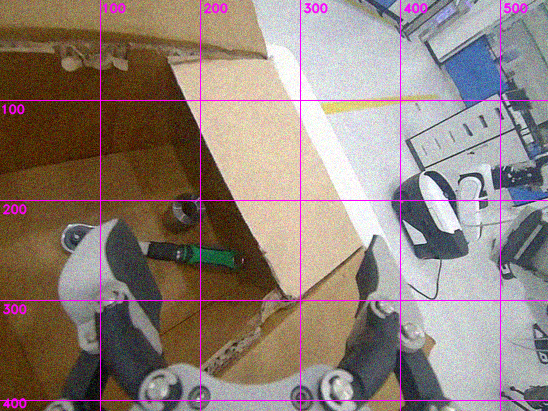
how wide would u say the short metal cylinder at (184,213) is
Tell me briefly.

Roughly 1.5 inches.

